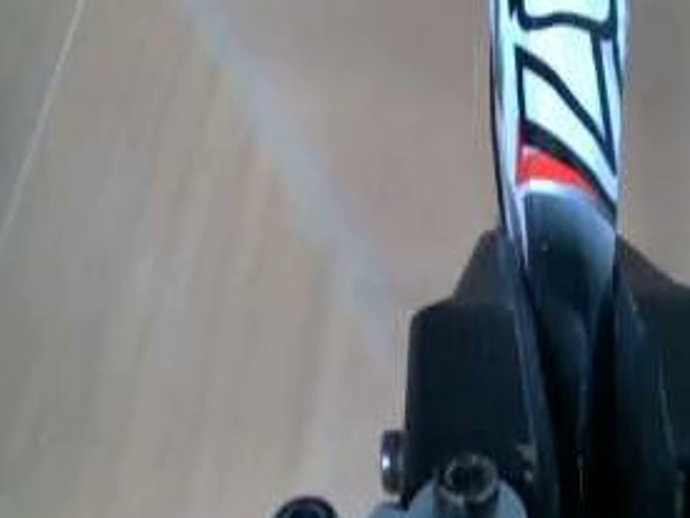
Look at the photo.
Query: Pixel <461, 141> — depth? Round it. Write numbers in words.
Result: Thirty-two centimetres.
Query: In the actual world, pixel <388, 211> is how far from pixel <308, 476>? Round it. Write numbers in words.
Result: Eight centimetres.
Query: Give me the depth of pixel <643, 201>. Round it. Write numbers in words.
Result: Thirty centimetres.
Query: What's the range from the camera to pixel <388, 211>? Round it. Write numbers in words.
Result: Thirty-two centimetres.
Query: Could you estimate how far pixel <93, 201> is from the camera? Round it. Write numbers in words.
Result: Thirty-four centimetres.
Query: Along the viewing direction, how far away is pixel <16, 499>? Round it. Write numbers in words.
Result: Thirty-one centimetres.
Query: I'm trying to tell which is farther from the camera, pixel <566, 344> or pixel <308, 476>.
Result: Pixel <308, 476>.
